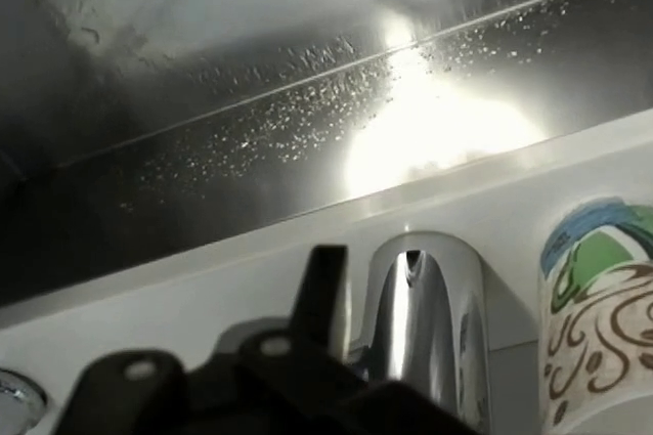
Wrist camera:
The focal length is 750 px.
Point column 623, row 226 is 0.027m above the counter.
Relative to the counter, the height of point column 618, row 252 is 0.044m.
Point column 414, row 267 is 0.016m above the counter.
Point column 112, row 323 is 0.000m above the counter.
